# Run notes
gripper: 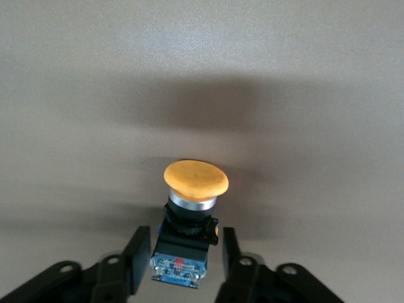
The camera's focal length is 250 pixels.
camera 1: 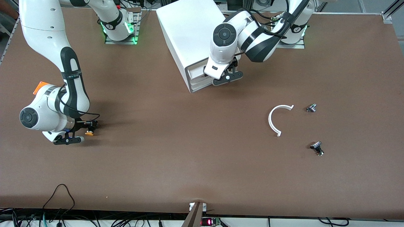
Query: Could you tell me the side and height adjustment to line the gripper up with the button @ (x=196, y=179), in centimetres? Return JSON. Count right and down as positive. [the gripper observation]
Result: {"right_cm": 0.7, "down_cm": -4.7}
